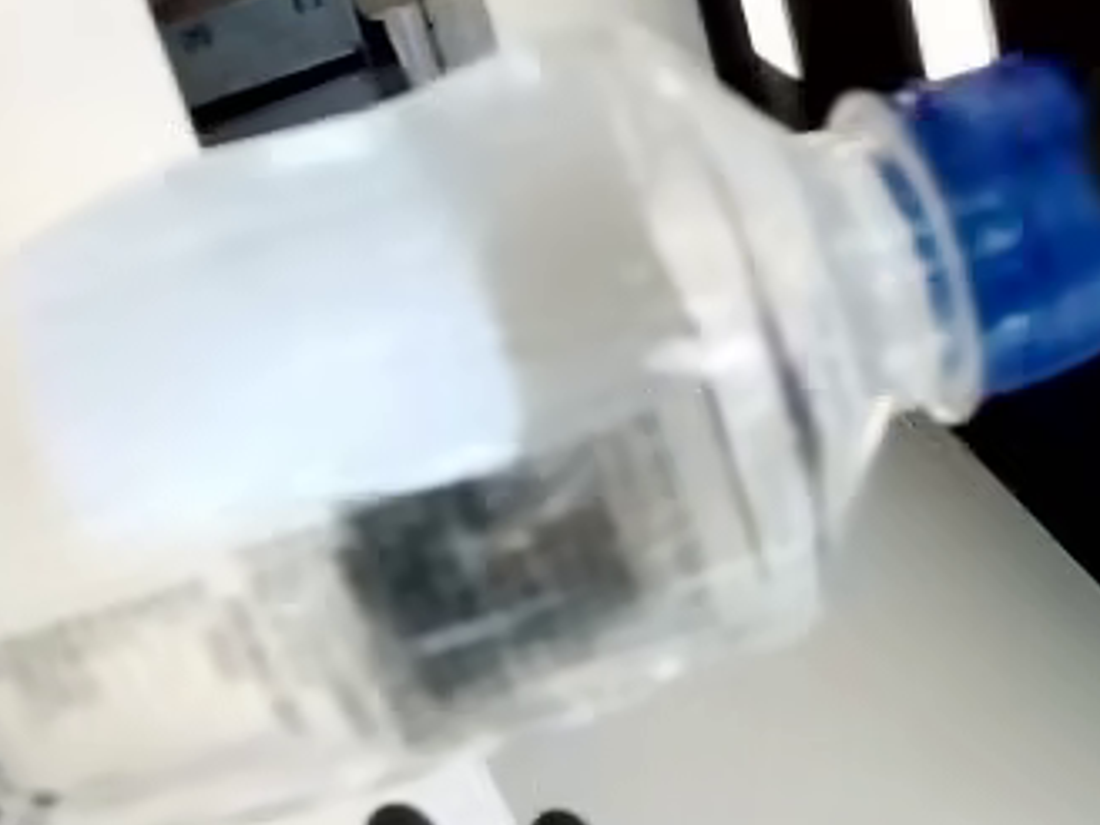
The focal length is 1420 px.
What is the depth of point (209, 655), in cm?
9.3
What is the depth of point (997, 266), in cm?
11.7
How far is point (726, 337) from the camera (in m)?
0.10
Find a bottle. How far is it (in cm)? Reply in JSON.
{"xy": [444, 414], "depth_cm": 9.7}
